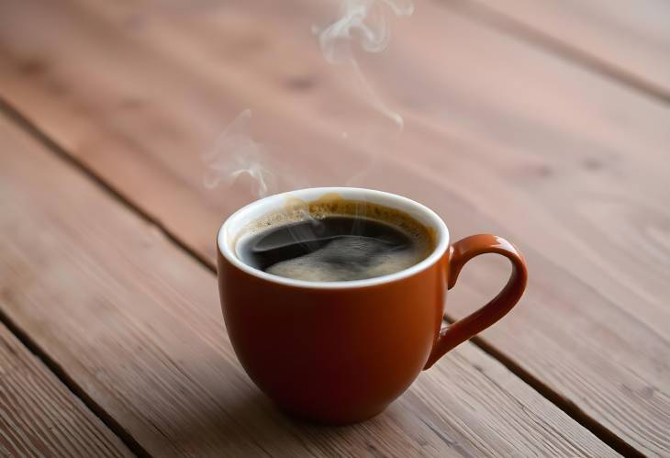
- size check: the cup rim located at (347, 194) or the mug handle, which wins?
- the cup rim
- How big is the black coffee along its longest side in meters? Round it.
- 0.07 m
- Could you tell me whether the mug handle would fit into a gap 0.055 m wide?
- yep
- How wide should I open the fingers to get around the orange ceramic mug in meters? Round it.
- 0.08 m
